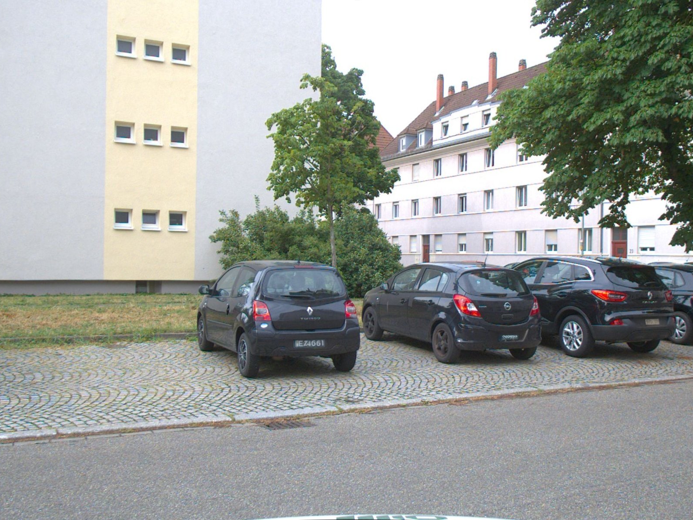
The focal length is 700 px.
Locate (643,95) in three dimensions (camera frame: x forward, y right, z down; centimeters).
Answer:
(1510, 645, -340)

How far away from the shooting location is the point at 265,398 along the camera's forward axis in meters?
8.22

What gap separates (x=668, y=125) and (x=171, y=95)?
15.8 m

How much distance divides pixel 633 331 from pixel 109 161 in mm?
17906

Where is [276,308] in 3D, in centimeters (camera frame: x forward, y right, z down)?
(913, -92, 60)

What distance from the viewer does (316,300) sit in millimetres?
9312

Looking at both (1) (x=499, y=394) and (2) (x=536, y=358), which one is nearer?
(1) (x=499, y=394)

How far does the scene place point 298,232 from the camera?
23416 mm

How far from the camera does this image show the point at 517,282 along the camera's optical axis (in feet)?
36.8

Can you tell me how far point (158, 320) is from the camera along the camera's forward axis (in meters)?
15.1

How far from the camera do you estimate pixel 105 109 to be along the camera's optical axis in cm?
2322

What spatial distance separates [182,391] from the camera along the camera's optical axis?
845 cm

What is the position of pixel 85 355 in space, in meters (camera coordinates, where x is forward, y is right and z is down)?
(10.66, -3.96, 1.39)

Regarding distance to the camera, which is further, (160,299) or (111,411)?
(160,299)

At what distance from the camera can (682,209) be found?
18.0 meters

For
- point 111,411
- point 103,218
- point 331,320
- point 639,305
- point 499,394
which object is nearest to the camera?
point 111,411

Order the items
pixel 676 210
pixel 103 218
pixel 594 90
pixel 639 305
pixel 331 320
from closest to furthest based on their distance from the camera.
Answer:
pixel 331 320
pixel 639 305
pixel 594 90
pixel 676 210
pixel 103 218

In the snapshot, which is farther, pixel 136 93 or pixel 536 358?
pixel 136 93

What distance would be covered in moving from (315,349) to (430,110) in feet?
201

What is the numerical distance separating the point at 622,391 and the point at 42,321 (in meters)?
11.2

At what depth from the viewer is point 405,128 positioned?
6494cm

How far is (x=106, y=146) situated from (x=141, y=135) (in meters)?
1.20

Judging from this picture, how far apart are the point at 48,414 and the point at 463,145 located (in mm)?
49843
